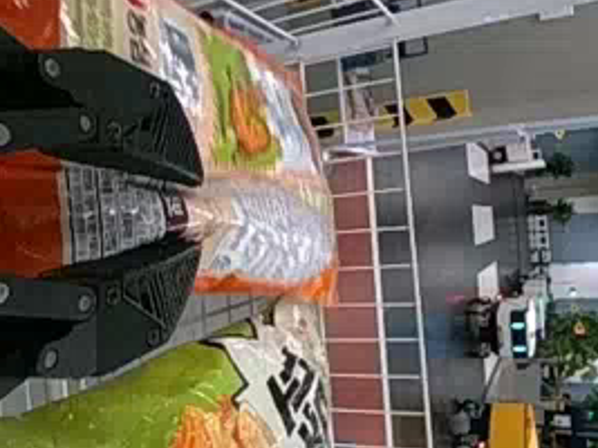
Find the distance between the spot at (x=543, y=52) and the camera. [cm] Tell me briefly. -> Maybe 173.5 centimetres.
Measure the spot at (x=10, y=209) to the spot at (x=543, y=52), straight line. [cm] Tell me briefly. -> Straight line: 198.7 centimetres.
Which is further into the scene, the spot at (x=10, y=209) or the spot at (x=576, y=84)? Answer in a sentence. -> I think the spot at (x=576, y=84).
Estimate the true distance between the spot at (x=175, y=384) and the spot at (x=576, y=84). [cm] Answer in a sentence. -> I get 192.0 centimetres.
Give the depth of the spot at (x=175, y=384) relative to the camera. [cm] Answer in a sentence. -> The depth is 22.4 centimetres.
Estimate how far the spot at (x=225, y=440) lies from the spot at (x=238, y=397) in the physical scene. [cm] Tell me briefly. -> roughly 2.4 centimetres
